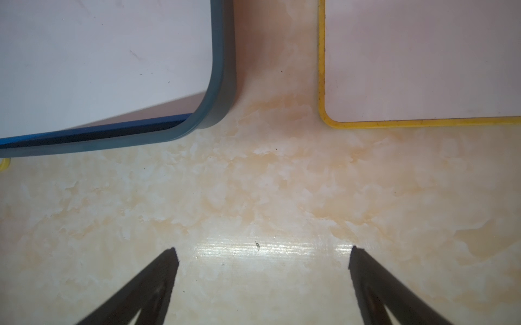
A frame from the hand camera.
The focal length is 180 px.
1. Lateral offset, tool tip to the whiteboard at (100, 61)?
Left by 19 cm.
2. If I want the jaws centered on the whiteboard at (100, 61) vertically in the wrist view, how far up or down do I go?
Up by 9 cm.
3. How far must the jaws travel forward to reach the level of the whiteboard at (100, 61)?
~17 cm.
